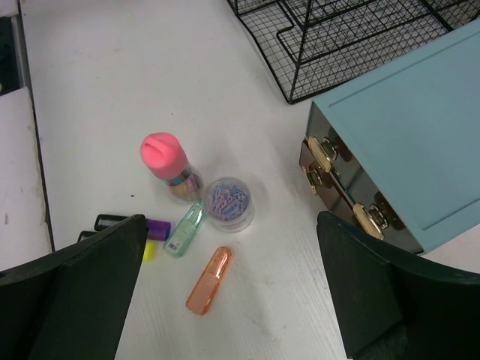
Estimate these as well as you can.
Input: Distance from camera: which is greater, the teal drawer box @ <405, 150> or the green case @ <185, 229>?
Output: The green case, it's more distant.
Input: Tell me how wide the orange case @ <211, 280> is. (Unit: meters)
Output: Somewhere near 0.026 m.
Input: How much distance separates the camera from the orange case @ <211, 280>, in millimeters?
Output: Estimated at 360 mm.
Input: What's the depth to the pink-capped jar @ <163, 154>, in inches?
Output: Somewhere near 11.7 in.
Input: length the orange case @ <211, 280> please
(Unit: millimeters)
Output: About 86 mm.
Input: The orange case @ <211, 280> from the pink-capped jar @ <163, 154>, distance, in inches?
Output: Roughly 6.5 in in a straight line.
